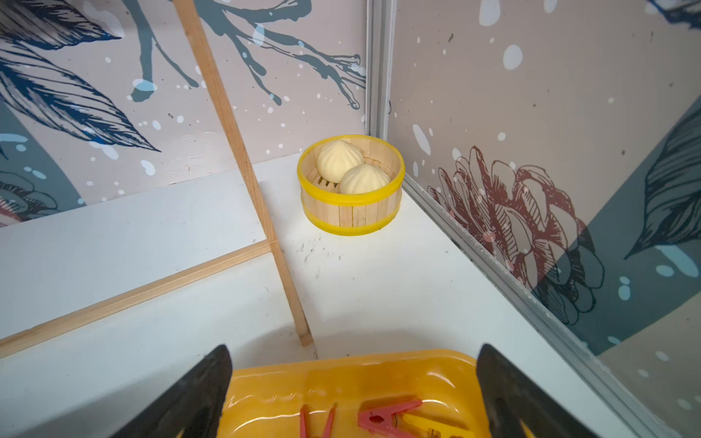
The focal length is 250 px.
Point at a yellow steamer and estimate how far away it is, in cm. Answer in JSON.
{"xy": [351, 189], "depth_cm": 33.6}
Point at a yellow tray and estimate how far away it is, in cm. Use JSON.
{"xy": [341, 376], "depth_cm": 19.2}
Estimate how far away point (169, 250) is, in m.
0.34
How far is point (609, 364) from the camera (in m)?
0.28
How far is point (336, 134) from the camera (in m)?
0.58
